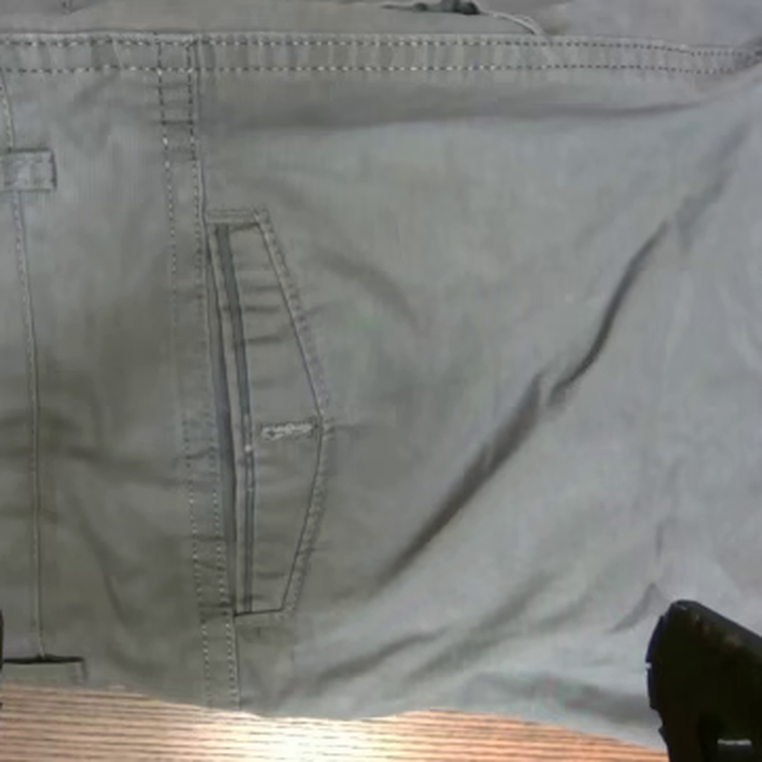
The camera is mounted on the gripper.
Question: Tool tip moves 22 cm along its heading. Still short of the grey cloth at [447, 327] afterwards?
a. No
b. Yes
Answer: a

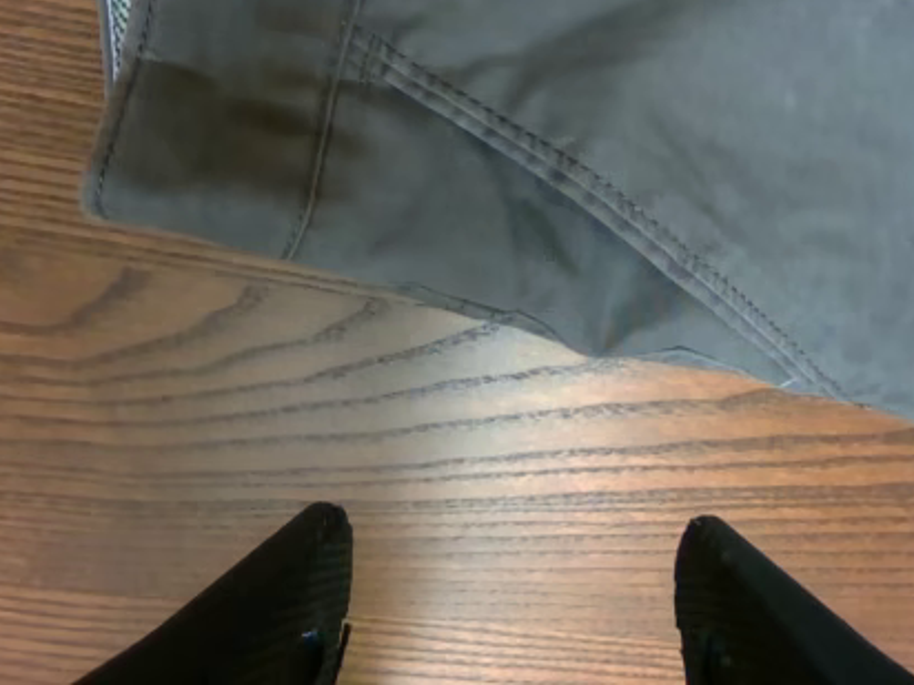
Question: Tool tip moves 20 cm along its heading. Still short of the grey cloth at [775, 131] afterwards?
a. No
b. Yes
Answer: a

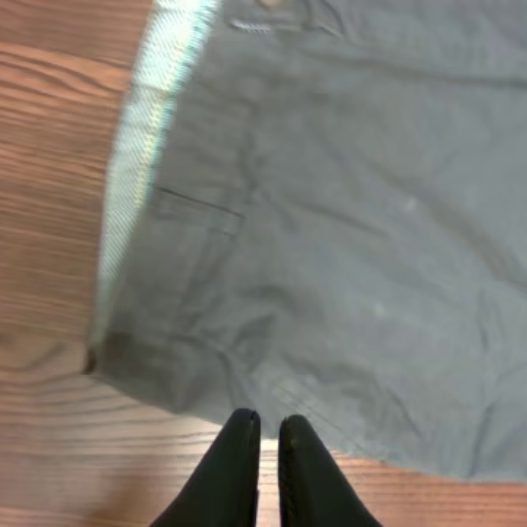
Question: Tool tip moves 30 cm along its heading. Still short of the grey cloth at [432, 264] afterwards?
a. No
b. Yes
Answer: a

